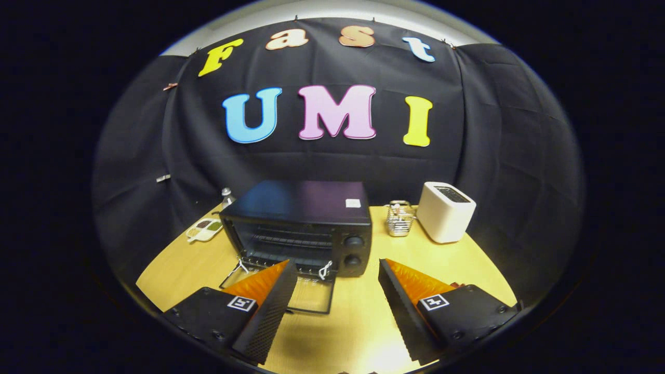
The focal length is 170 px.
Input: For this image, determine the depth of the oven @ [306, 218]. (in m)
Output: 0.302 meters.
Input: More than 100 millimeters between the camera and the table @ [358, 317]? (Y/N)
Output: Y.
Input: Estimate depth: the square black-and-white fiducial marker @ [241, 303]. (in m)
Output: 0.060 meters.
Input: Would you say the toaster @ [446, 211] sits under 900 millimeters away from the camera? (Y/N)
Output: Y.
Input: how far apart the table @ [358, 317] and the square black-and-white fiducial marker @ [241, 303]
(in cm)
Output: 30.1 centimeters.
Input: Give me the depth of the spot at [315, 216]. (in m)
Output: 0.308 meters.
